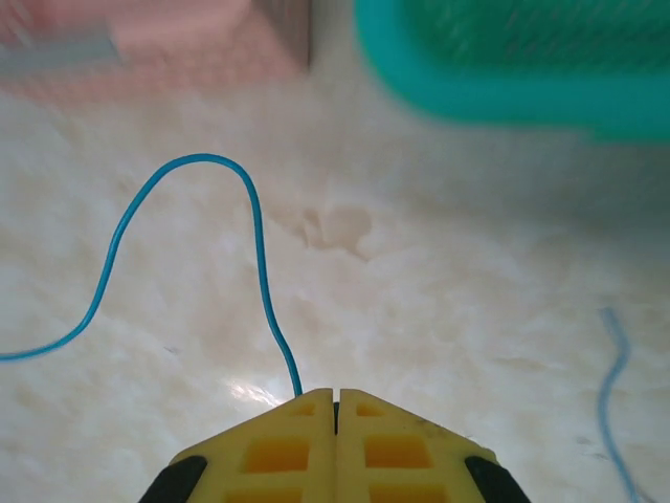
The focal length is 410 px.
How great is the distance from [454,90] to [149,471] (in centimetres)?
27.7

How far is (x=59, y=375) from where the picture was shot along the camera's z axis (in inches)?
11.02

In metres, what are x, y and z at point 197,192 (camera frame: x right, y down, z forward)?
(-0.084, -0.039, 0.252)

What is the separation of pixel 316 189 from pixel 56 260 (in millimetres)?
196

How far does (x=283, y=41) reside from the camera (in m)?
0.191

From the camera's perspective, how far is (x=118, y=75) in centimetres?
20.7

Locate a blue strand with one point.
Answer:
(258,224)

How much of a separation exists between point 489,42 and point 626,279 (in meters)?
0.129

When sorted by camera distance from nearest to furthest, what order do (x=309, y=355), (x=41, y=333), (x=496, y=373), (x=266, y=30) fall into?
(x=266, y=30), (x=496, y=373), (x=309, y=355), (x=41, y=333)

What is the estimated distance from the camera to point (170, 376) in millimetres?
254

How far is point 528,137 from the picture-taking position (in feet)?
0.653

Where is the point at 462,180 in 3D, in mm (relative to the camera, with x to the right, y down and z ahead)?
(64, -38, 207)

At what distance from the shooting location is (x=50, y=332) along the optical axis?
28.3cm

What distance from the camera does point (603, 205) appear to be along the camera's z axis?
0.620 ft

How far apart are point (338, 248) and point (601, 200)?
12.9cm

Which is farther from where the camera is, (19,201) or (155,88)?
(19,201)

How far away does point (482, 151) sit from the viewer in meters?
0.205

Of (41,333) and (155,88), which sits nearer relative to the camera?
(155,88)
